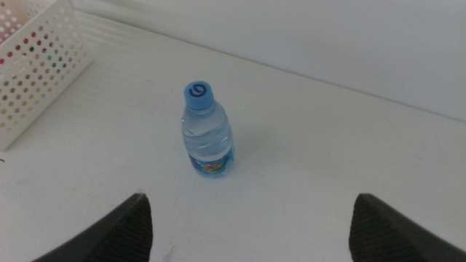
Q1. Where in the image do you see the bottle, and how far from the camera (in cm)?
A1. x=206, y=131, 39.3 cm

